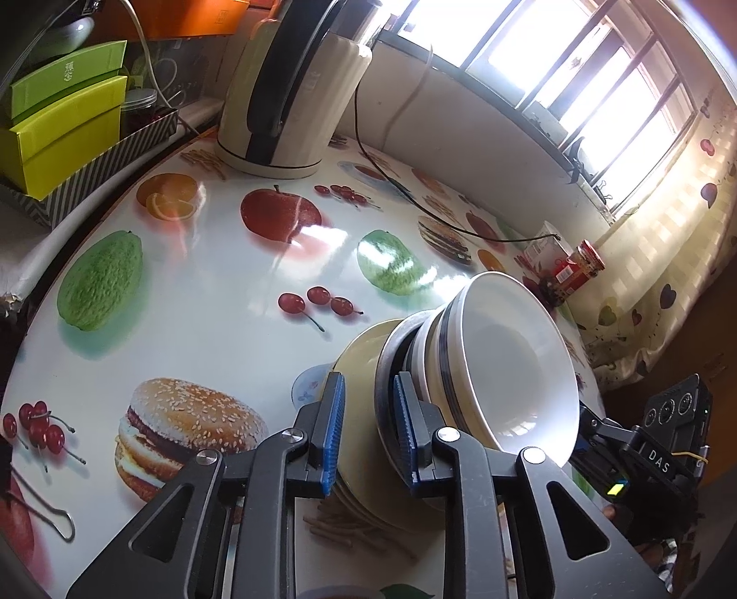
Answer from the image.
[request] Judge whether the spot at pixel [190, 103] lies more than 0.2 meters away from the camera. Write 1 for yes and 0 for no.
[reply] 1
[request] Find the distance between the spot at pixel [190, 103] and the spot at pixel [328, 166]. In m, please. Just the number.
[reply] 0.298
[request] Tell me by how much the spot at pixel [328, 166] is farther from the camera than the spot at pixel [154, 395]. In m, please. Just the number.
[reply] 0.227
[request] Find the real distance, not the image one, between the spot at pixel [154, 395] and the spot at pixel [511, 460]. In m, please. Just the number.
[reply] 0.179
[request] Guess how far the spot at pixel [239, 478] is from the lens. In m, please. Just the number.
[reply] 0.060
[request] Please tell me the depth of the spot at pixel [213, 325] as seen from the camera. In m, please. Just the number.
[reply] 0.170
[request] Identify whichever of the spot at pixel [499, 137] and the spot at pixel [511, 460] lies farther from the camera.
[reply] spot at pixel [499, 137]
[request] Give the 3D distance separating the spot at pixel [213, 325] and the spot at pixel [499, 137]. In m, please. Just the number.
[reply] 0.570
